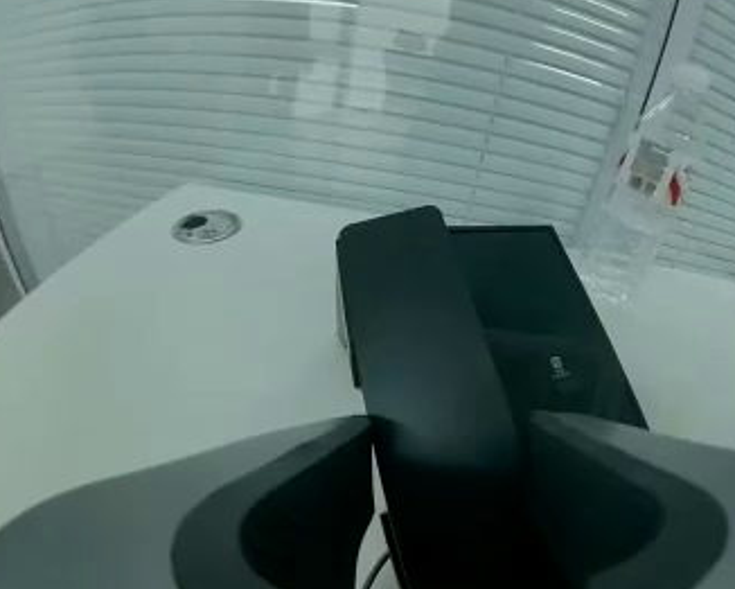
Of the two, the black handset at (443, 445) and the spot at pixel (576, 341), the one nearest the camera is the black handset at (443, 445).
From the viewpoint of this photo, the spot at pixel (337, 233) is 14 in away.
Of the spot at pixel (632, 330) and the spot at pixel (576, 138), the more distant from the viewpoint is the spot at pixel (576, 138).
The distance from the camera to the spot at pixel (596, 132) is 12 in.
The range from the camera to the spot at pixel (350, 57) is 13 in.
